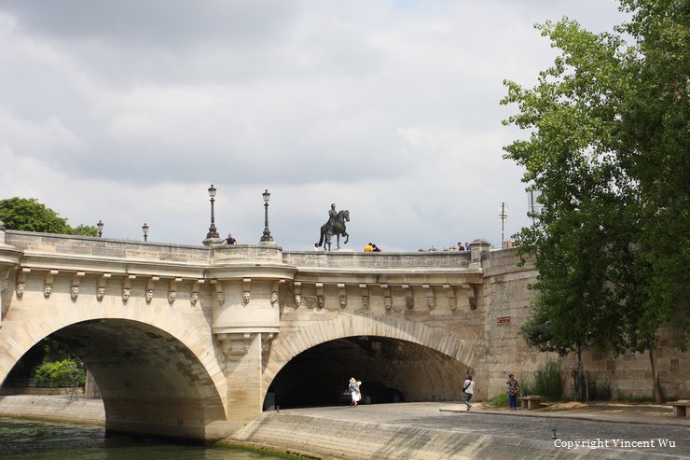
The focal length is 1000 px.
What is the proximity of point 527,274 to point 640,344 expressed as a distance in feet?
22.3

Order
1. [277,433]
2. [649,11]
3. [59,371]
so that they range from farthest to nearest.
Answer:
[59,371], [277,433], [649,11]

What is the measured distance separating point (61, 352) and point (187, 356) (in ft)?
111

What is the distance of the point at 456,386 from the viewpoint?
3893cm

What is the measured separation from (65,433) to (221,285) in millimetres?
13469

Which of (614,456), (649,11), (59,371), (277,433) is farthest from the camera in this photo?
(59,371)

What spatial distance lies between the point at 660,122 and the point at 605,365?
12.0 m

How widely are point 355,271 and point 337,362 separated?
9.26 metres

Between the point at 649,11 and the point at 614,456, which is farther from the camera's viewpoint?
the point at 649,11

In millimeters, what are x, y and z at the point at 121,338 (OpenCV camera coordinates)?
(-8180, 3962, 36724)

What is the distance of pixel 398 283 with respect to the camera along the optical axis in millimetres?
37326

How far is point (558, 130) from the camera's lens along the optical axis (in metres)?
27.8

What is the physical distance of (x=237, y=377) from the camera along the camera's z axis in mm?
34698

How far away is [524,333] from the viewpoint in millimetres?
34295

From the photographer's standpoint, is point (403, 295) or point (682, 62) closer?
point (682, 62)

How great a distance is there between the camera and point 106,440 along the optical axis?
38886 millimetres

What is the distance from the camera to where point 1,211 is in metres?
61.4

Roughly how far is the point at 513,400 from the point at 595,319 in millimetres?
5001

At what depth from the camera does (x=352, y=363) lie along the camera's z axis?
44.4m

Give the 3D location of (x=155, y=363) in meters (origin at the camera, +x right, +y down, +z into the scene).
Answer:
(-7.06, 4.96, 37.29)

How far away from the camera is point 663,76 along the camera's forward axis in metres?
23.0

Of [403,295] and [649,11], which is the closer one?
[649,11]

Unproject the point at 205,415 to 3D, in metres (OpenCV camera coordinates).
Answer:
(-4.90, 6.52, 35.24)
